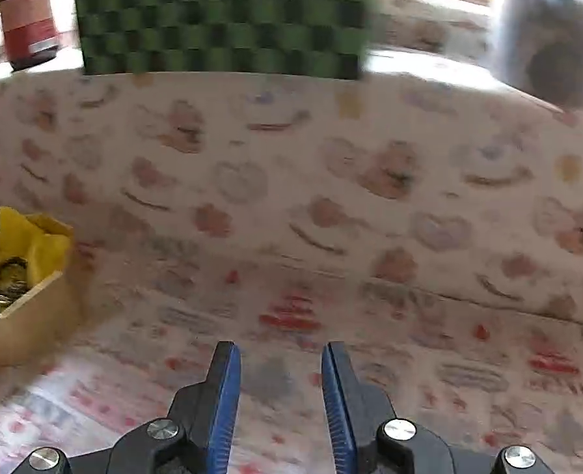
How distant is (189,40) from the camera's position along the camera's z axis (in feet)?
0.611

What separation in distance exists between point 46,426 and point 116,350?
6.4cm

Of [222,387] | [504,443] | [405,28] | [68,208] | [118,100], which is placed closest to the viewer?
[222,387]

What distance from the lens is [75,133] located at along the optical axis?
27.1 cm

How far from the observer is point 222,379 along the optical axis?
9.5 cm

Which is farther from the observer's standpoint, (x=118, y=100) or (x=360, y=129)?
(x=118, y=100)

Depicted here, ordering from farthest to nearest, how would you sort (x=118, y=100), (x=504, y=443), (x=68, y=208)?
1. (x=68, y=208)
2. (x=118, y=100)
3. (x=504, y=443)

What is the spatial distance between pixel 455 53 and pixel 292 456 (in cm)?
29.3

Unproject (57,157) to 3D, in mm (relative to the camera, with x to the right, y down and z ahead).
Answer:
(-196, -69, 290)

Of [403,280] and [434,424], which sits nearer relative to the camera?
[434,424]

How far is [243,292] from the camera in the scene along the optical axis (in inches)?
10.47

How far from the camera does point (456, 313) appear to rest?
25.2 centimetres

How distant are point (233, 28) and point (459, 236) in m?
0.177

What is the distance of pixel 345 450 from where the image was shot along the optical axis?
7.5cm

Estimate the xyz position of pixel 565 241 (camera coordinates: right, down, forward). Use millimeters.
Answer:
(176, 1, 213)

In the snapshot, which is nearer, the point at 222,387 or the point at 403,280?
the point at 222,387

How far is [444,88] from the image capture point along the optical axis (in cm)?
19.0

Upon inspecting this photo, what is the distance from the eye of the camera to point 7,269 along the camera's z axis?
0.250m

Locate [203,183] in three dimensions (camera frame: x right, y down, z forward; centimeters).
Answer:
(-6.0, -3.7, 26.7)

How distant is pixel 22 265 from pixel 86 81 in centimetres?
14.3

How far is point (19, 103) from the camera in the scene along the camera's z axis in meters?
0.268

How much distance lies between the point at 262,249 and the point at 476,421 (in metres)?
0.183

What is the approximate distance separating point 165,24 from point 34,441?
0.747 ft
